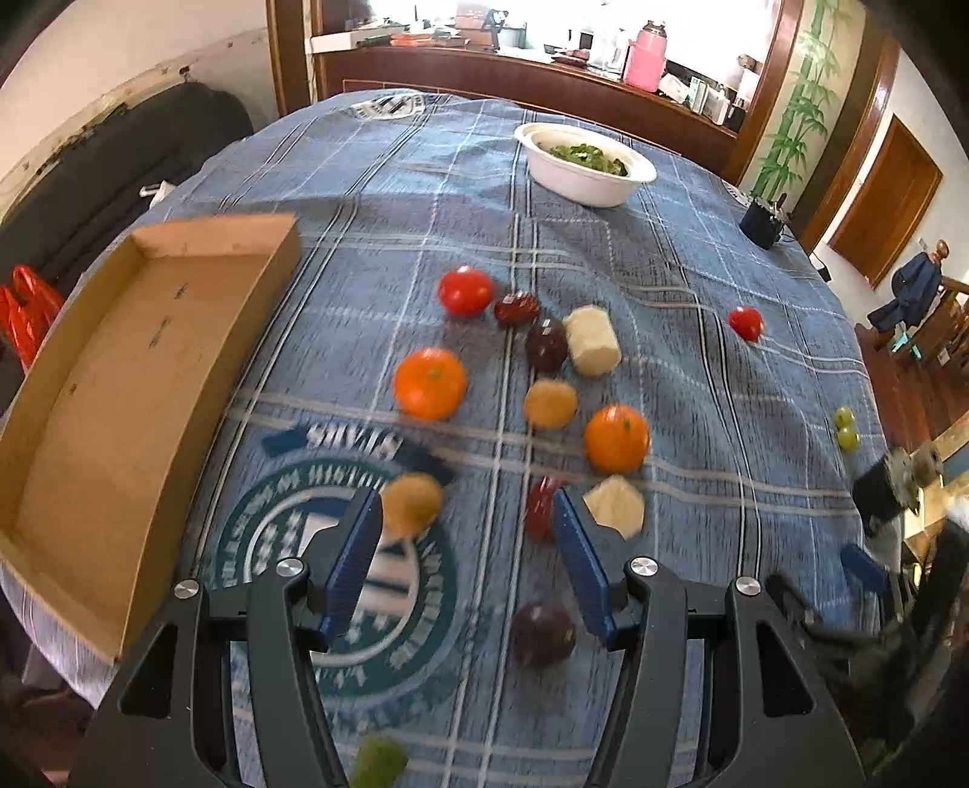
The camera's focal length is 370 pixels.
I'd like to know the width of the red tomato at <466, 291>. A rough figure will do. Tell me briefly.

Close to 34 millimeters.

What's the depth of the red tomato at <466, 291> in this frame? A rough figure will do. Tell me briefly.

Roughly 219 millimeters.

